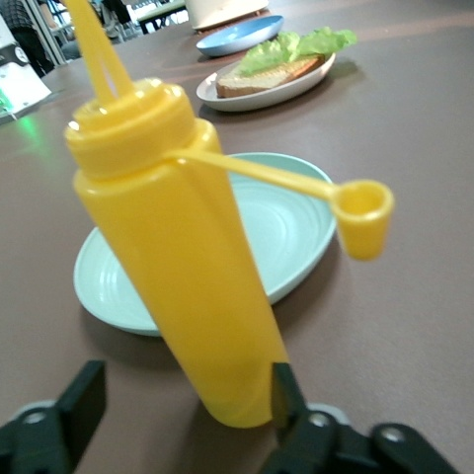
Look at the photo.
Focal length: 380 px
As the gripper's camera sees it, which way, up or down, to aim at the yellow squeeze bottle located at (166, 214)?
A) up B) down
A) up
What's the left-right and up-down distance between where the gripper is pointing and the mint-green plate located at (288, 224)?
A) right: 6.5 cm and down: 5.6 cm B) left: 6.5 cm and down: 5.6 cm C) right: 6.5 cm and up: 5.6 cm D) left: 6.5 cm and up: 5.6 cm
C) right: 6.5 cm and up: 5.6 cm
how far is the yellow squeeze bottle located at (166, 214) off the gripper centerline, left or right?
left: 0.4 cm
